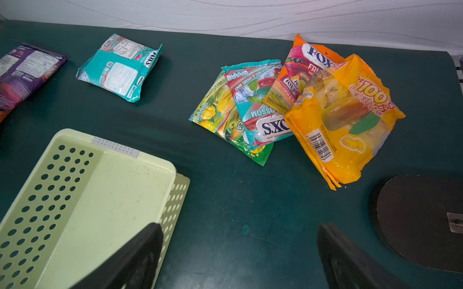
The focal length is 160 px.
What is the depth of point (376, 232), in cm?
25.5
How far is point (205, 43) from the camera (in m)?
0.401
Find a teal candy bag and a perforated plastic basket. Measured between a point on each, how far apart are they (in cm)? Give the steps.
Teal candy bag: at (116, 69), depth ≈ 34.8 cm
Perforated plastic basket: at (97, 189), depth ≈ 30.0 cm
Gap in the image plane ≈ 22.7 cm
Depth gap = 34.8 - 30.0 = 4.8 cm
Distance = sqrt(gap in the image plane^2 + depth gap^2) = sqrt(22.7^2 + 4.8^2) = 23.2 cm
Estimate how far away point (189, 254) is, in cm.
26.7
